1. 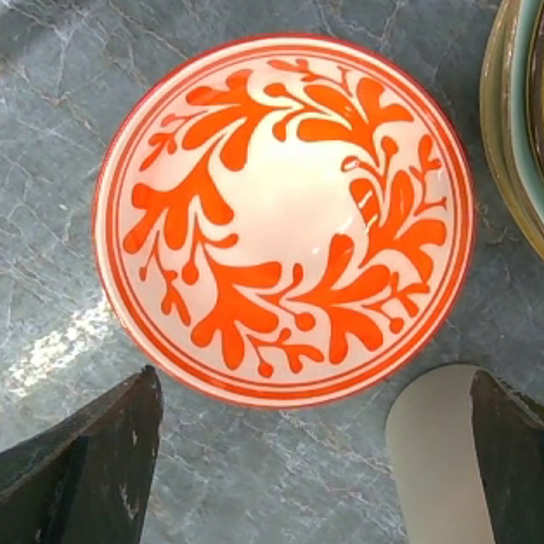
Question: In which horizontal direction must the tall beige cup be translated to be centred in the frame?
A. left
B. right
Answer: A

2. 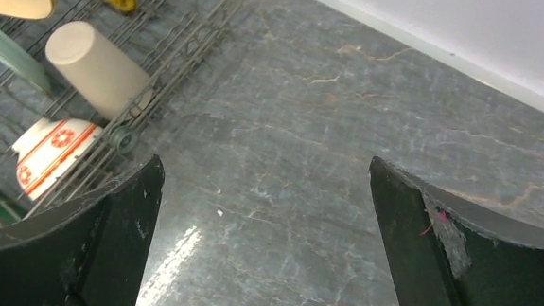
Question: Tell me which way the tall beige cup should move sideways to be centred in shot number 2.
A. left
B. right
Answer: B

